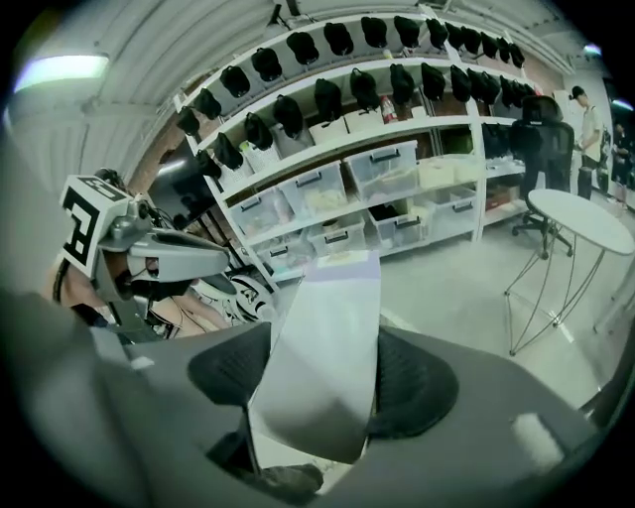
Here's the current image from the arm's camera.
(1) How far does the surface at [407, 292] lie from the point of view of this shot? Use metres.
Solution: 0.956 metres
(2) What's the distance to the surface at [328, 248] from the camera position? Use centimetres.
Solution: 113.7 centimetres
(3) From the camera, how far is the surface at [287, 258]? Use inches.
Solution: 51.8 inches
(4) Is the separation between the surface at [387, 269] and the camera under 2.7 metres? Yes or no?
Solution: yes
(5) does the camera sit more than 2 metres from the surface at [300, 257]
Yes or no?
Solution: no
